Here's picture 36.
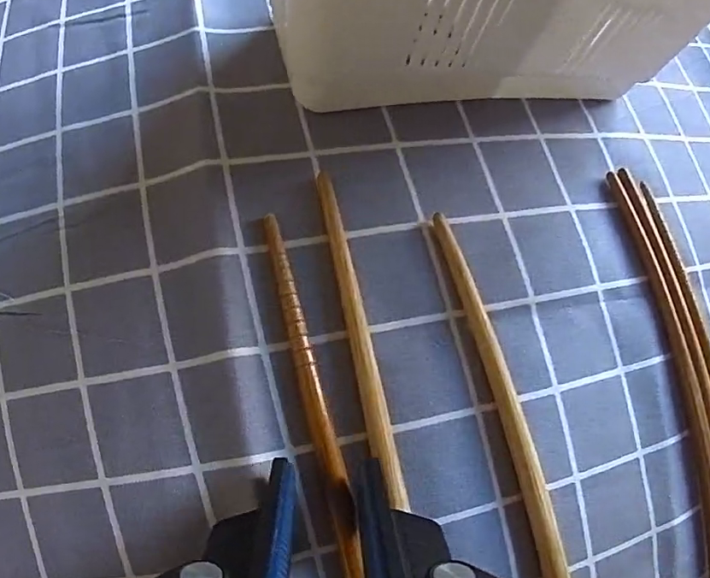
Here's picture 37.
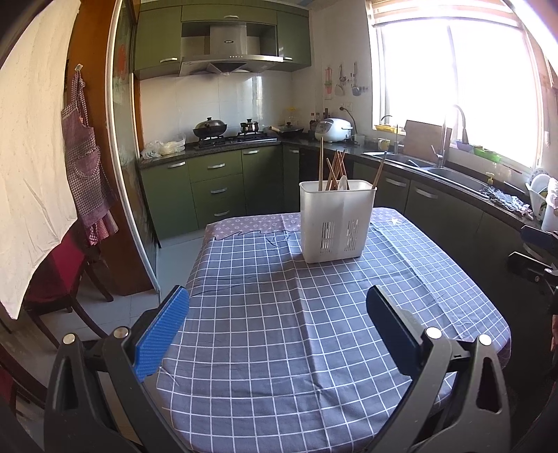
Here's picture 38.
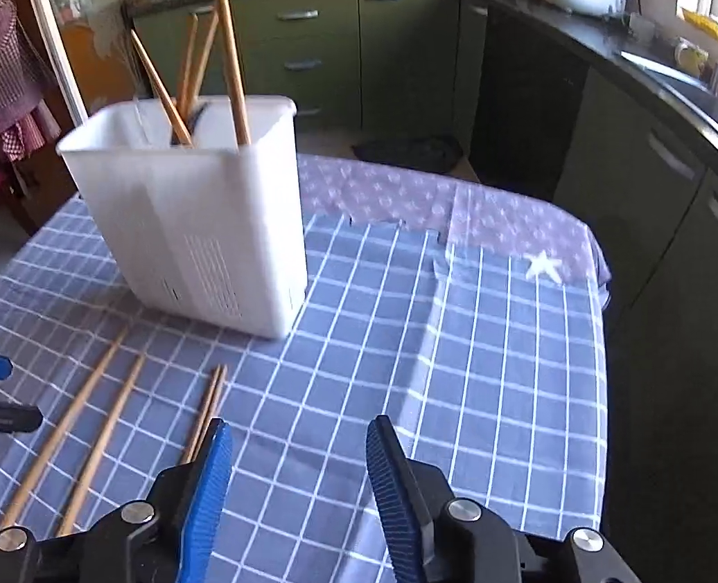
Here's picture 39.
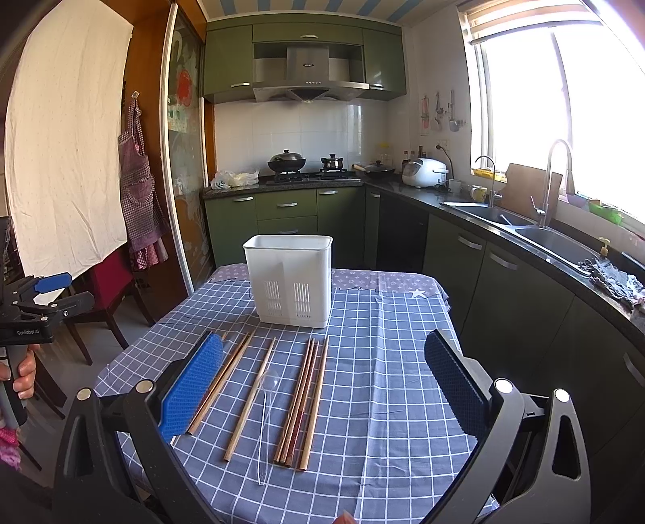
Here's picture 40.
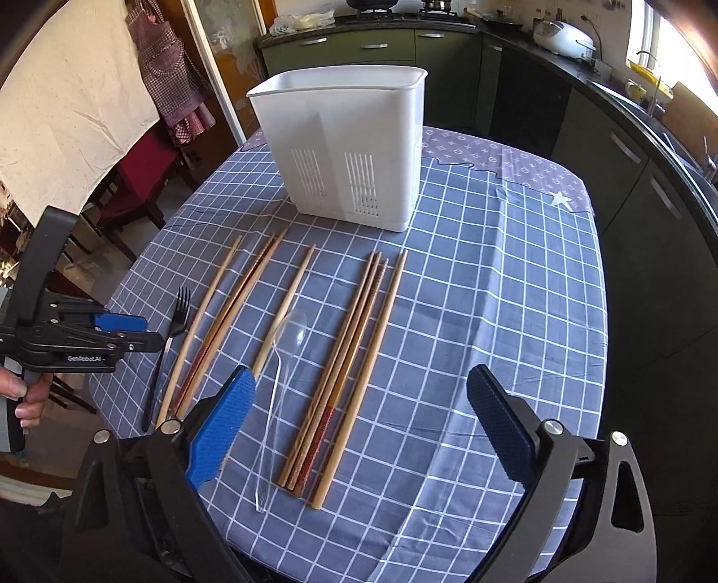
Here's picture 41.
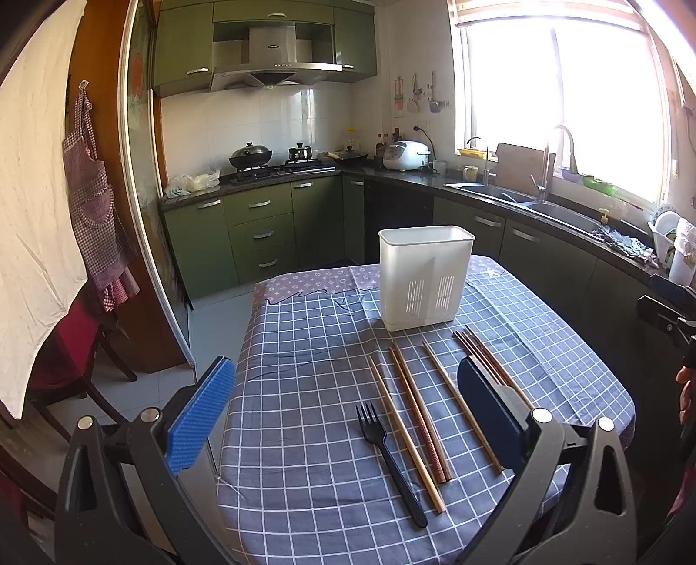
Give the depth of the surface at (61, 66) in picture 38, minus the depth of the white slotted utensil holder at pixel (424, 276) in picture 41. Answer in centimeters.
47.4 centimetres
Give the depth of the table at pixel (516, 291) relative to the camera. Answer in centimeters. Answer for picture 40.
24.6 centimetres
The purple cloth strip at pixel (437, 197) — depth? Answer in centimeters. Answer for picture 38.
42.0 centimetres
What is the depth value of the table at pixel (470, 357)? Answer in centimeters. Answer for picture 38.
29.5 centimetres
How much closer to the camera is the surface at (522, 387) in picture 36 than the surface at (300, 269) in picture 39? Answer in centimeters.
24.8 centimetres
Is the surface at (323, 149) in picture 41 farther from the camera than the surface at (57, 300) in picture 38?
Yes
